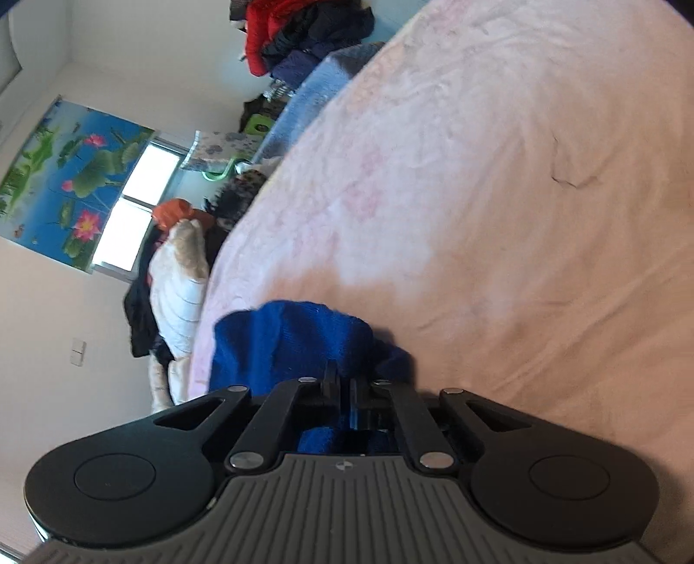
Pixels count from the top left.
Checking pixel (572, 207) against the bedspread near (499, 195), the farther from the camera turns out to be the bedspread near (499, 195).
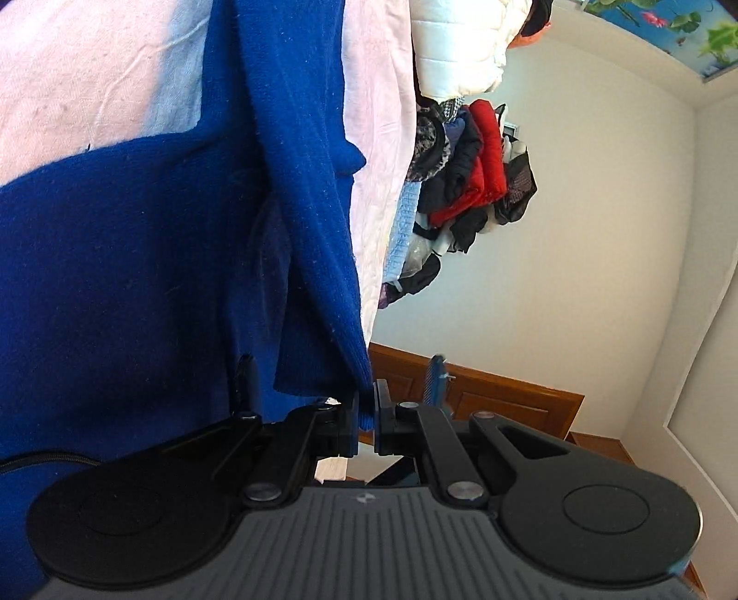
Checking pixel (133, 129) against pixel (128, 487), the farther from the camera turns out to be pixel (133, 129).
